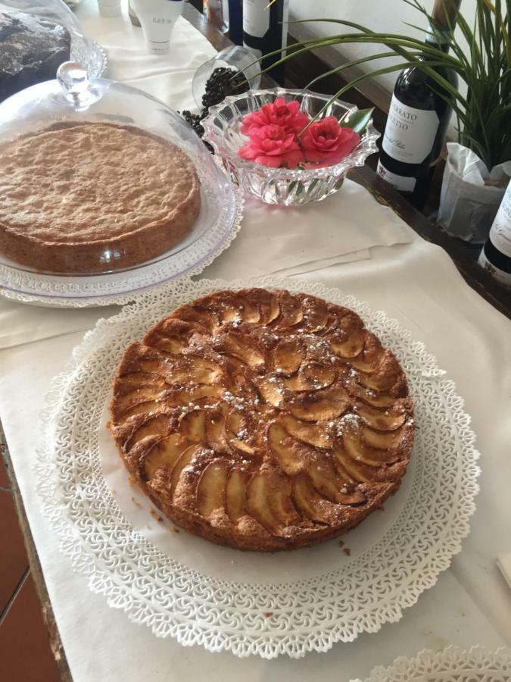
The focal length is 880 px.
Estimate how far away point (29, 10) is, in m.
1.339
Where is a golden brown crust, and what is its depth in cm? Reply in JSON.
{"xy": [263, 419], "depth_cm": 87.0}
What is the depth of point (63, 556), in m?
0.809
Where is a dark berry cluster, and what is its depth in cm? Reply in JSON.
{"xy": [216, 95], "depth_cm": 125.4}
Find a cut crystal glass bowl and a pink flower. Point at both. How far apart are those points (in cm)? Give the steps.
Cut crystal glass bowl: pixel (281, 177), depth ≈ 107.9 cm
Pink flower: pixel (276, 117), depth ≈ 109.5 cm
Offset across the image ≈ 7.9 cm
Depth offset = 109.5 − 107.9 = 1.6 cm
Total distance = √(offset across the image² + depth offset²) = √(7.9² + 1.6²) = 8.1 cm
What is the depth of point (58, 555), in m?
0.810
